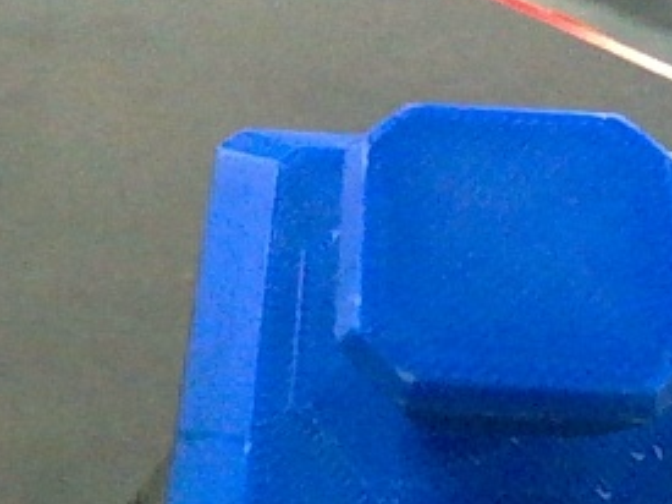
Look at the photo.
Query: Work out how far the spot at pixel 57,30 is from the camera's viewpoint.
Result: About 882 mm.
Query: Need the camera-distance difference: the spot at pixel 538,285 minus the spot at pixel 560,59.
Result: About -792 mm.
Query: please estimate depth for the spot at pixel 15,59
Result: About 816 mm.
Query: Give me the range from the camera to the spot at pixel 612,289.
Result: About 63 mm.
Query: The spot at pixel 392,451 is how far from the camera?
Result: About 66 mm.
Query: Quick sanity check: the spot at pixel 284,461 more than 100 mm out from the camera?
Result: No.
